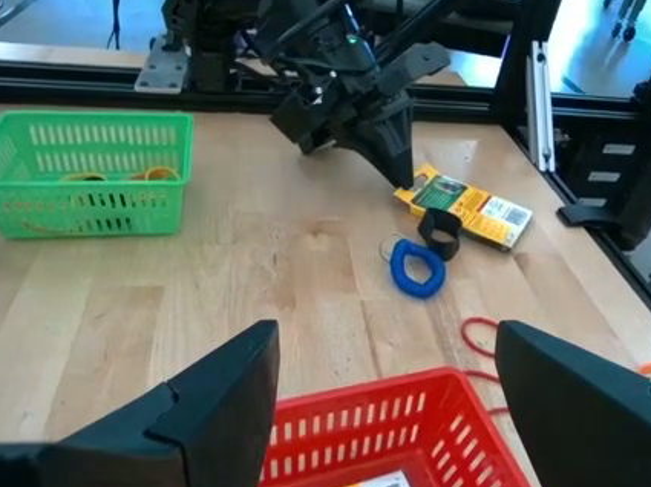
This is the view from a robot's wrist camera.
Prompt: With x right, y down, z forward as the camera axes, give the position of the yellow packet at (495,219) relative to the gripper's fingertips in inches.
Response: (4.9, -1.8, 13.2)

